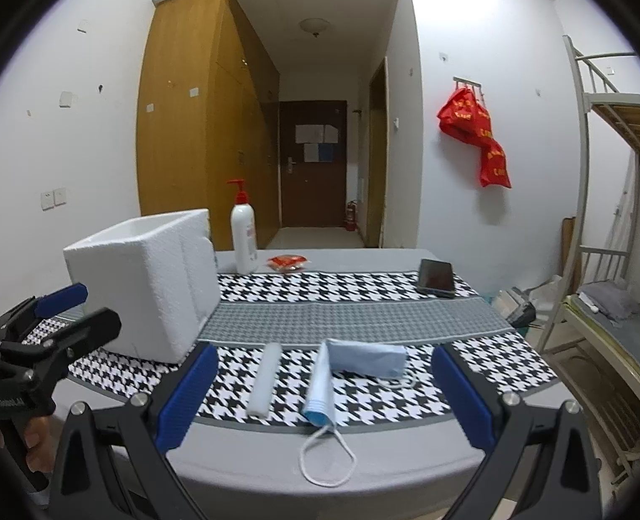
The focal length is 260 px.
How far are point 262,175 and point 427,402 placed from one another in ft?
9.79

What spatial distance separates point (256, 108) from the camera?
237.7 cm

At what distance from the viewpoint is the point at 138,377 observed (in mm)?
237

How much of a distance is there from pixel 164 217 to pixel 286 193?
12.292ft

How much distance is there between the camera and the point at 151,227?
1.201 ft

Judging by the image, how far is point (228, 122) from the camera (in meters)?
1.68

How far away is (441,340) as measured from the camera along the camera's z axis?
1.037ft

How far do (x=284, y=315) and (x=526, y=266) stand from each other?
194.1 cm

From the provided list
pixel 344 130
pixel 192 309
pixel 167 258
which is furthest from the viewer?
pixel 344 130

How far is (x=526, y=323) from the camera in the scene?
1179 mm

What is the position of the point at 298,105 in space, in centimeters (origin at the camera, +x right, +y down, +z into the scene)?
(-33.9, -241.0, 348.0)

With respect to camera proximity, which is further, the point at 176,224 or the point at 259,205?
the point at 259,205

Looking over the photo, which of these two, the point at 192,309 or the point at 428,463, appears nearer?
the point at 428,463

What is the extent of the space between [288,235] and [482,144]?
116.57 inches

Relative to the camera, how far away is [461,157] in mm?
1258

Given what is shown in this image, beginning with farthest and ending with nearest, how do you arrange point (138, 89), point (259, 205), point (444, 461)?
1. point (259, 205)
2. point (138, 89)
3. point (444, 461)

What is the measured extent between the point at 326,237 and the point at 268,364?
3.35 m

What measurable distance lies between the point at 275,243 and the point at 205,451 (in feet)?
10.65

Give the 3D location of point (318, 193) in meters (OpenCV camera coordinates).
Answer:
(-0.021, -1.048, 3.966)

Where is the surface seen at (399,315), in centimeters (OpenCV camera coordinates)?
(12.4, 8.6, 38.2)

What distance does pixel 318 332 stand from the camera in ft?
1.15

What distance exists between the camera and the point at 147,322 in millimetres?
243
